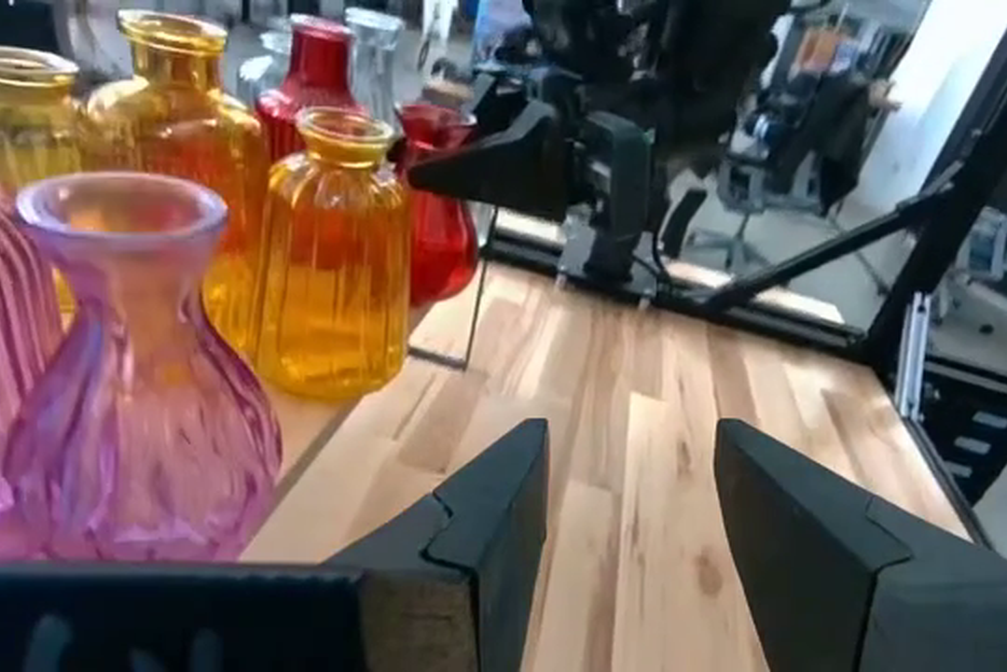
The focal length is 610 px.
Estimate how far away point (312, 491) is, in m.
0.392
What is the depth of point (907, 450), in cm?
62.9
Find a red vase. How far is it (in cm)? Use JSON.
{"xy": [439, 127], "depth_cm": 31.3}
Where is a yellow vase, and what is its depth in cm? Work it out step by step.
Position in the image: (331, 292)
Edge pixels: (327, 398), (341, 111)
Apparent span = √((341 − 327)² + (398 − 111)²) = 287 px
Real span ≈ 11.5 cm
Distance from the camera = focal length × real span ÷ apparent span = 610 × 11.5 ÷ 287 = 24.4 cm
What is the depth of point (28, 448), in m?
0.140
